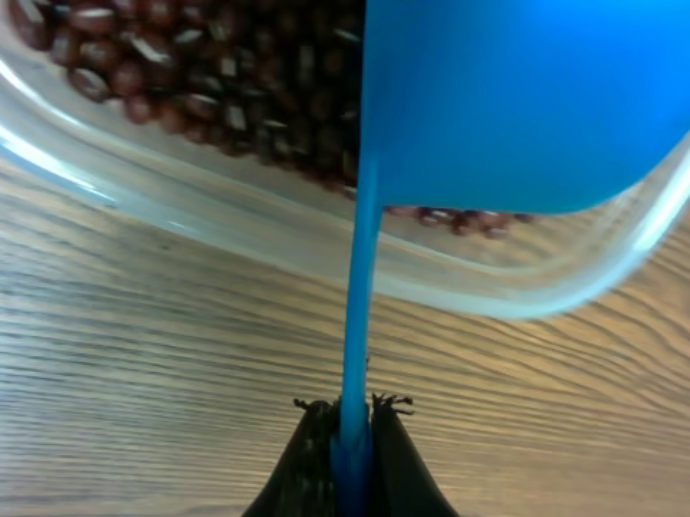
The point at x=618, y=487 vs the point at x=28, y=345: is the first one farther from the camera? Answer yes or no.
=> yes
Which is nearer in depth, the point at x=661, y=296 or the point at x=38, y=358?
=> point at x=38, y=358
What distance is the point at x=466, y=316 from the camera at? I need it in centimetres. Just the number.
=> 20.3
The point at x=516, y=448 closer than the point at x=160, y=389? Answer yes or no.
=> no
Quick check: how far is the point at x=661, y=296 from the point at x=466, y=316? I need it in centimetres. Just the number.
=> 11.6
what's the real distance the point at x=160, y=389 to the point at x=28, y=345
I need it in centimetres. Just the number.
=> 4.5
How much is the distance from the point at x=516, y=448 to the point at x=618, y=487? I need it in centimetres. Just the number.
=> 10.9
